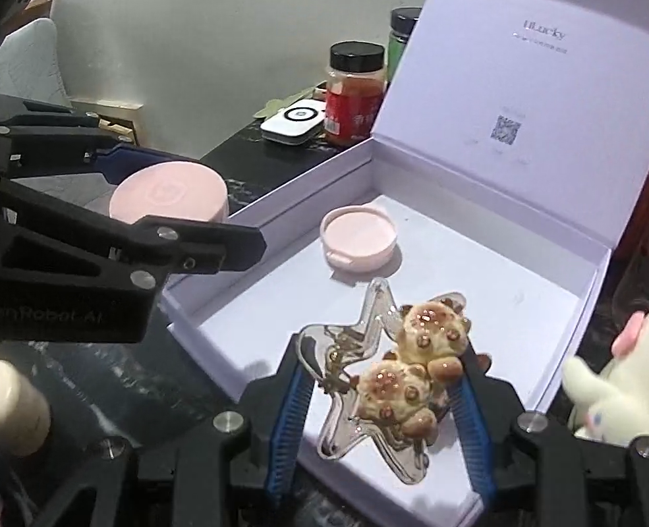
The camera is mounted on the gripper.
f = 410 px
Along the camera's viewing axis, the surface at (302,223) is 0.325 m out.
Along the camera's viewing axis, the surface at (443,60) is 0.292 m out.
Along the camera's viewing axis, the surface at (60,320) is 0.083 m out.
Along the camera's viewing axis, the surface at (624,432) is 0.118 m out.
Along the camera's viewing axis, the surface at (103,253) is 0.106 m out.
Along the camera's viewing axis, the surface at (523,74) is 0.254 m out.
